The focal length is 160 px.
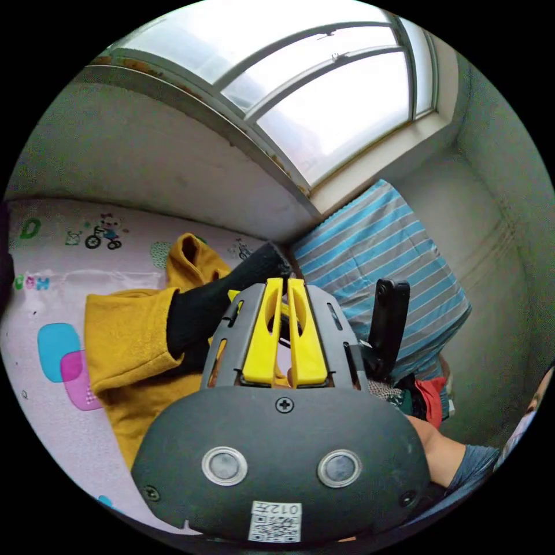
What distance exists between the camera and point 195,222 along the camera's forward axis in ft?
2.524

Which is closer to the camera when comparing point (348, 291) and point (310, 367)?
point (310, 367)

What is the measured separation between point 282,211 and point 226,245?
1.533 ft

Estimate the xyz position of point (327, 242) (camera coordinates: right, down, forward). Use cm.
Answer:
(38.9, -32.3, 124.7)

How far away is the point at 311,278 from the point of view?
1307mm

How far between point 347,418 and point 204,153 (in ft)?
2.514

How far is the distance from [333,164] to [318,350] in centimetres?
160.3

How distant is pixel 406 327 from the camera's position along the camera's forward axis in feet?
3.021

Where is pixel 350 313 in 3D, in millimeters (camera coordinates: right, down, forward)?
(533, 229, 1129)

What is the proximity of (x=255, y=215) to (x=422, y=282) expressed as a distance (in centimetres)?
124.0

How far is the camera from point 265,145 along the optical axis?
75.9 centimetres

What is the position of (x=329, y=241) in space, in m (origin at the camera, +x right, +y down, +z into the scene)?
(0.405, -0.326, 1.236)

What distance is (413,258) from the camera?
2.993 ft

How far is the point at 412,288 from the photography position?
910mm

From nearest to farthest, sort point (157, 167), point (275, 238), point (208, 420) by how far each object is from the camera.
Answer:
point (208, 420) → point (157, 167) → point (275, 238)

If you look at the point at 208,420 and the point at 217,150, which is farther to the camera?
the point at 217,150

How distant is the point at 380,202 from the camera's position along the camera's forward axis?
1010 mm

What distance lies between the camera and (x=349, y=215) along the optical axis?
115.2 centimetres

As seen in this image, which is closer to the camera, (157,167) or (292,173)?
(157,167)

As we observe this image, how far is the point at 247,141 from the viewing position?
1.619ft

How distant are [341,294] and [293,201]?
29.70 inches

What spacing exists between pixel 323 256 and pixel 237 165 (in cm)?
91.1

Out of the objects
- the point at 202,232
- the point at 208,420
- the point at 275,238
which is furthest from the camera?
the point at 275,238
